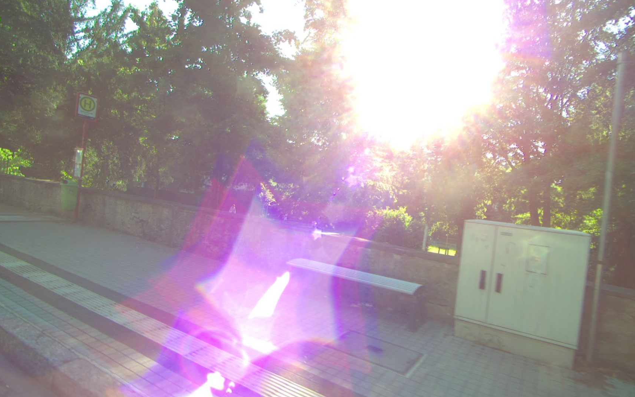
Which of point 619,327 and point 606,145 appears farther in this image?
point 606,145

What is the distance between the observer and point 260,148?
30.6 feet

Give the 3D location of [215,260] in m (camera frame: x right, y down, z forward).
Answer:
(-1.85, 1.09, 6.64)

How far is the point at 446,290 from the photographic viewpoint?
176 inches

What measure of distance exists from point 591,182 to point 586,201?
38 cm

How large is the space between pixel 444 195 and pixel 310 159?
540 inches

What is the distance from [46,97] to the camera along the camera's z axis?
1421 centimetres

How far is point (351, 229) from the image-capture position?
381 inches

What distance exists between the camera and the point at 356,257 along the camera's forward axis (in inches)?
204

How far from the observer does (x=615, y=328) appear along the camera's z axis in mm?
3574

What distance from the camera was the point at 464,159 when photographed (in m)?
7.77

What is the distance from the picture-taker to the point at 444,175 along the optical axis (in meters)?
6.77

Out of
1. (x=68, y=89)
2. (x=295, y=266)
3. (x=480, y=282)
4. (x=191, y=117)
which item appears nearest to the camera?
(x=480, y=282)

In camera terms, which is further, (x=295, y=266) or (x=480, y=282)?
(x=295, y=266)

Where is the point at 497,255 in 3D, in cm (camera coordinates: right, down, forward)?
(191, 58, 384)

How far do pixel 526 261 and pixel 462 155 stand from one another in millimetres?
4247

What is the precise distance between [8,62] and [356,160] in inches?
591

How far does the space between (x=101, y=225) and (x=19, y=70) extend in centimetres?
767

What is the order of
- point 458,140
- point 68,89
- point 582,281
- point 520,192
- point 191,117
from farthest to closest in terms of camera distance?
point 68,89
point 191,117
point 520,192
point 458,140
point 582,281

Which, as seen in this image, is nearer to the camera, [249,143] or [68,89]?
[249,143]

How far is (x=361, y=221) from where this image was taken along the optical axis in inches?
381

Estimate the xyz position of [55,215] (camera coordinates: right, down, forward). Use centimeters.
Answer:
(-719, 44, 1016)

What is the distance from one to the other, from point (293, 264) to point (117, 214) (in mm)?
5664
